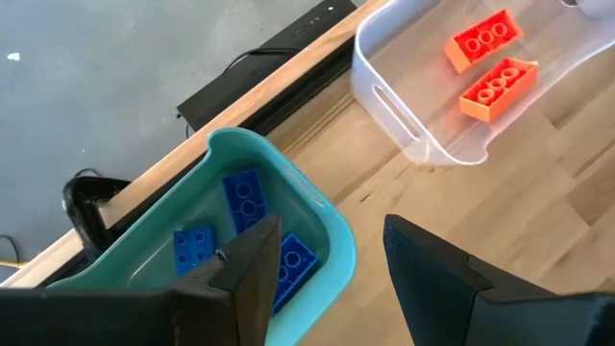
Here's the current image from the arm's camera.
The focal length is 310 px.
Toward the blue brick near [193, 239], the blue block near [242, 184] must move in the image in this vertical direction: down.
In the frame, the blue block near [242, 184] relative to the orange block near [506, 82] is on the left.
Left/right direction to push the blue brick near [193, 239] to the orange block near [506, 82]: right.
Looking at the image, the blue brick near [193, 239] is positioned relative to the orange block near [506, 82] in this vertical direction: down.
